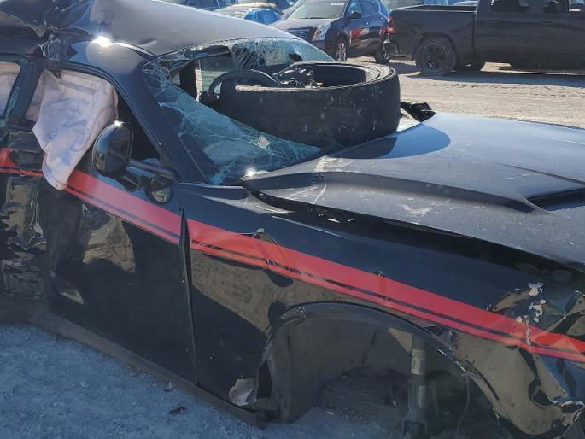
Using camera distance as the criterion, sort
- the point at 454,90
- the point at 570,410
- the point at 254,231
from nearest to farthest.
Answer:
1. the point at 570,410
2. the point at 254,231
3. the point at 454,90

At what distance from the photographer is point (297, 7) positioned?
665 inches

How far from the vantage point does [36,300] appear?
11.7ft

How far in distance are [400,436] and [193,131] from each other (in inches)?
55.6

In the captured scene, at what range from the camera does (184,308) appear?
3.05m

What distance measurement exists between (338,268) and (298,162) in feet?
2.31

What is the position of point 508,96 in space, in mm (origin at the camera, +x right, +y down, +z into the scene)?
(3209, -1828, 12468)

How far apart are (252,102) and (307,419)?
1307 millimetres

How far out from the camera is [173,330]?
311 cm

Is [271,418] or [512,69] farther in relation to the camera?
[512,69]

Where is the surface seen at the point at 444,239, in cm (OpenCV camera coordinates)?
(47, 6, 257)

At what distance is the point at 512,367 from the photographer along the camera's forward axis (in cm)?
238

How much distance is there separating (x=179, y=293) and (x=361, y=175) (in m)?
0.80

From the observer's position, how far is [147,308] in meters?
3.16

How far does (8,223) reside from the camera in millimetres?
3513

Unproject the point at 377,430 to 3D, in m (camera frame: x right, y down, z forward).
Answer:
(0.33, 0.83, 3.22)

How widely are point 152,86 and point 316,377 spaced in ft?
4.33

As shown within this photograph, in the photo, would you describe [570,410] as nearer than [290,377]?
Yes

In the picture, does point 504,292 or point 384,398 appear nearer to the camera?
point 504,292

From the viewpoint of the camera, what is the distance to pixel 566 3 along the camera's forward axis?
13777 millimetres

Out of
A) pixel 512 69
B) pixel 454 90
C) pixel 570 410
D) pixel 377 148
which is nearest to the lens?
pixel 570 410

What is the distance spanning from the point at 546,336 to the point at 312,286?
0.75m

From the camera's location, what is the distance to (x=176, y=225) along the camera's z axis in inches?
118
